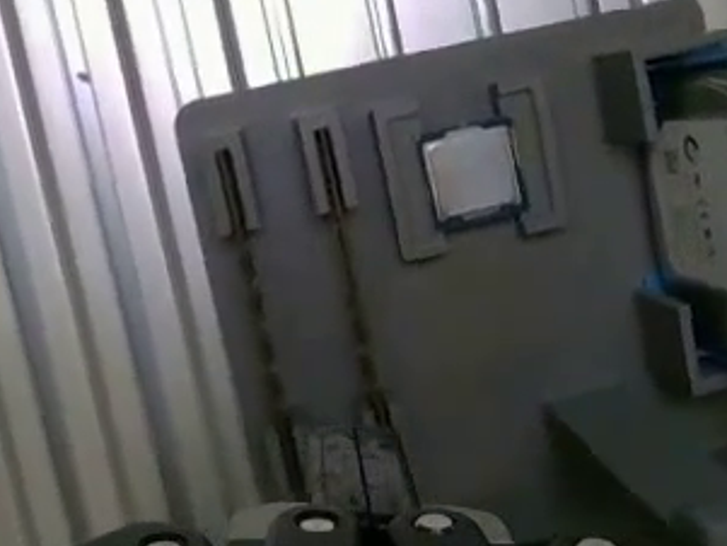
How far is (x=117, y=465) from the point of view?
37.7cm

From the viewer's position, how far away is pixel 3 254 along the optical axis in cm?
35.9

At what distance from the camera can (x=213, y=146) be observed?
1.100 ft

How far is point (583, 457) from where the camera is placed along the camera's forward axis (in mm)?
393

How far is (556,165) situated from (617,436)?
0.099 meters

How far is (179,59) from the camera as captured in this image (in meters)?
0.354

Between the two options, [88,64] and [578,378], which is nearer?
[88,64]

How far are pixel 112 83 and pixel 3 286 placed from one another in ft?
0.292

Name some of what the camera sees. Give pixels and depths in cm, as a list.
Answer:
- square silver chip [474,177]: 35.6 cm

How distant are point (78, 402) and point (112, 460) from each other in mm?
27

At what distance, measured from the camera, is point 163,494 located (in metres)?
0.379

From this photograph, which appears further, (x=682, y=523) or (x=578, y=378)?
(x=578, y=378)

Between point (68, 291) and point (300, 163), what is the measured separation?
0.103 m

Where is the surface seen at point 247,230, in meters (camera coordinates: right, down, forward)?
(-0.043, -0.016, 0.353)

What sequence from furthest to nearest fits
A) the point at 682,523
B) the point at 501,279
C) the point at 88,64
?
the point at 501,279 → the point at 88,64 → the point at 682,523

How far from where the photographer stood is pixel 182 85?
1.167 feet

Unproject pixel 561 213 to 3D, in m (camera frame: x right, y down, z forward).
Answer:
(0.074, -0.023, 0.366)

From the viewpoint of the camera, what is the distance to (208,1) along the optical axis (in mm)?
352
